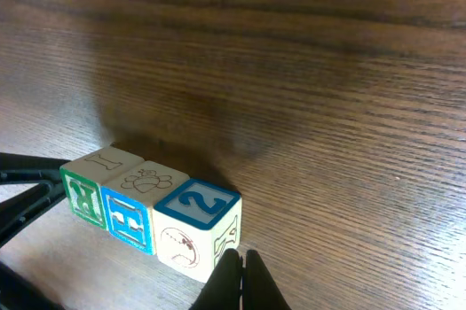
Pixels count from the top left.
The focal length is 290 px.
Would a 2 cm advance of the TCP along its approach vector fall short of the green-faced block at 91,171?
Yes
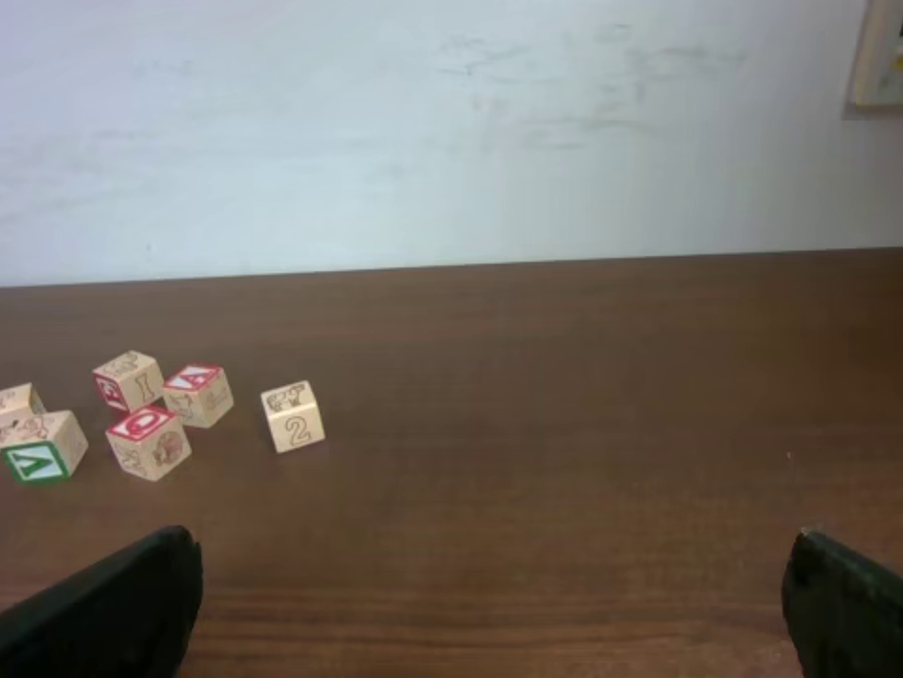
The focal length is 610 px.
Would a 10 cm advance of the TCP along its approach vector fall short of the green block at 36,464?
Yes
